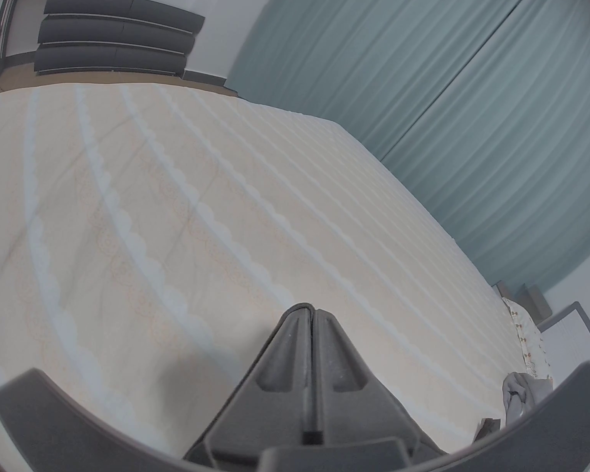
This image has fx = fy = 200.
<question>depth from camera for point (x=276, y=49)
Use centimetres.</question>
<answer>Roughly 119.9 cm.</answer>
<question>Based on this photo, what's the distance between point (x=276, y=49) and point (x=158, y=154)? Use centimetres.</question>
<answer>Roughly 172.0 cm.</answer>
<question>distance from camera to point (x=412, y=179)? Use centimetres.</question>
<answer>Roughly 112.5 cm.</answer>
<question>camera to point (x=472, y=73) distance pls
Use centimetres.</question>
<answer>Roughly 64.4 cm.</answer>
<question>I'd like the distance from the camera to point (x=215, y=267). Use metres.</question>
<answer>Roughly 0.170 m.</answer>
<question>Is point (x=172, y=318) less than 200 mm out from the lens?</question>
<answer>Yes.</answer>
